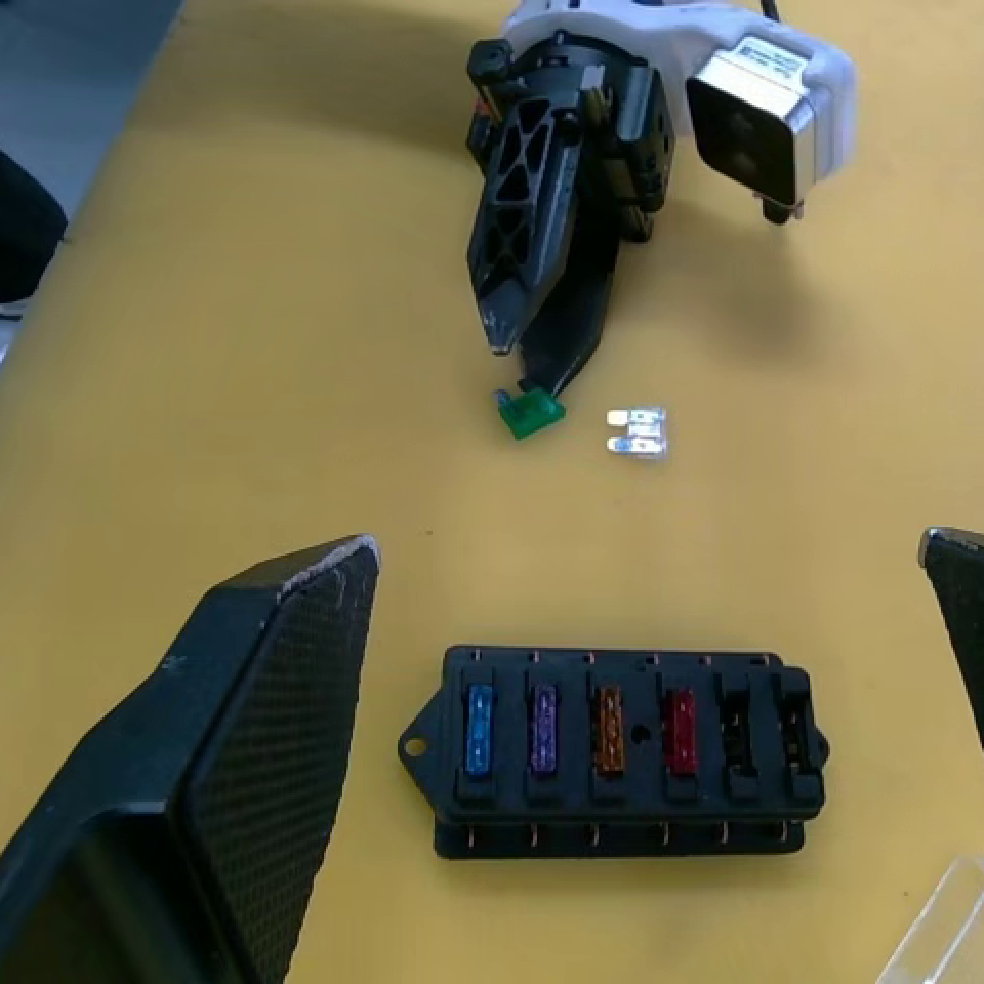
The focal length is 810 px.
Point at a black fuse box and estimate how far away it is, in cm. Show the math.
Position in the image: (622, 749)
Edges: (398, 752), (827, 752)
Size in the image = 827 - 398 = 429 px
Actual size: about 10.4 cm
Distance from the camera = focal length * actual size / size in the image = 810 * 10.4 / 429 = 19.6 cm
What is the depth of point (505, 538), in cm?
23.4
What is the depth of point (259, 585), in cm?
7.6
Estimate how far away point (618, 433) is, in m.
0.252
